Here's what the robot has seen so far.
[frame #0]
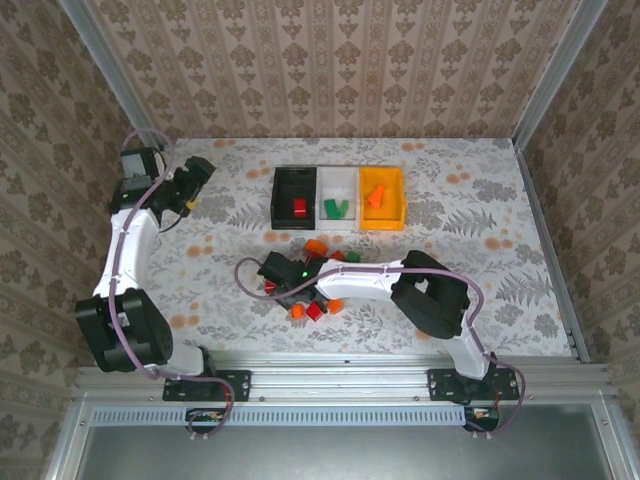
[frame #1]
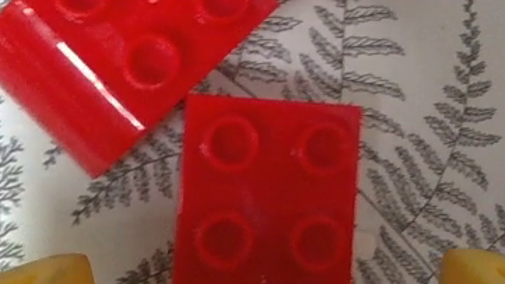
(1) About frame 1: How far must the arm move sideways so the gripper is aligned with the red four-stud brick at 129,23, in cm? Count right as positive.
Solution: -2
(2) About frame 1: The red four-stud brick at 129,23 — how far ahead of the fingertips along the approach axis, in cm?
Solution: 2
